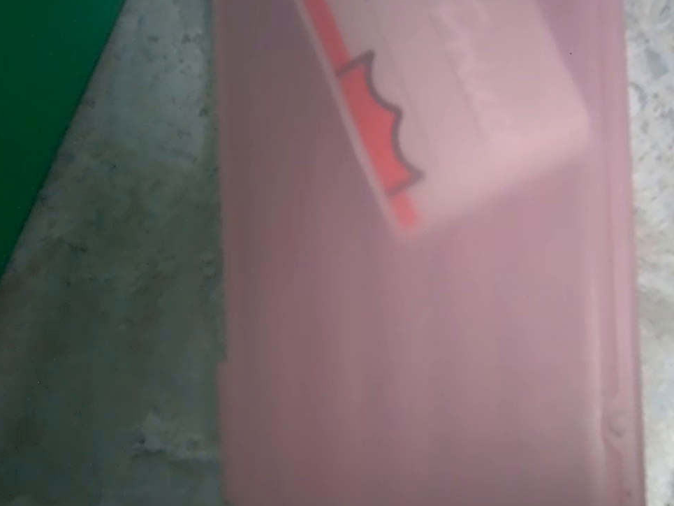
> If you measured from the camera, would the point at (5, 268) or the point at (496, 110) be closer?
the point at (496, 110)
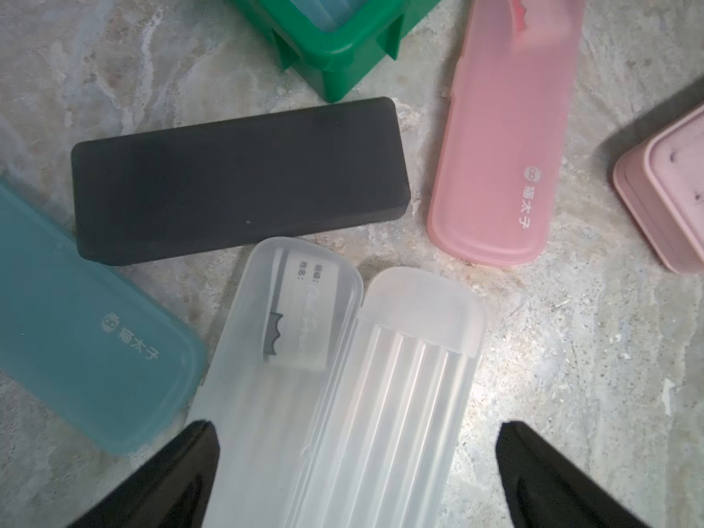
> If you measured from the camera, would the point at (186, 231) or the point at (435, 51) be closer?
the point at (186, 231)
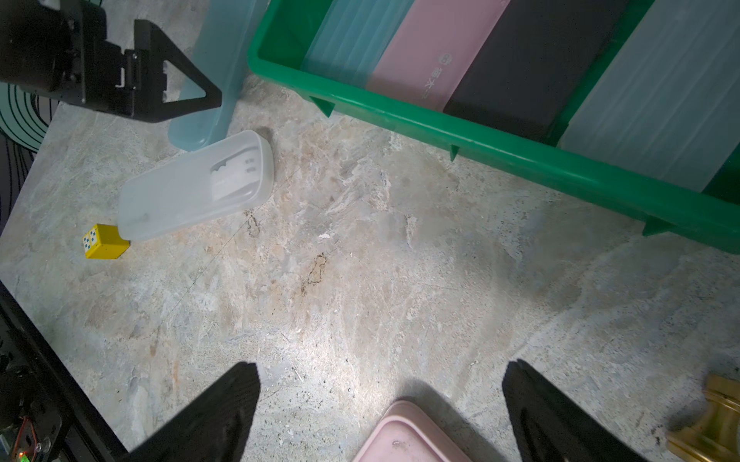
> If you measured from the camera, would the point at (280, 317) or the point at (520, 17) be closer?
the point at (520, 17)
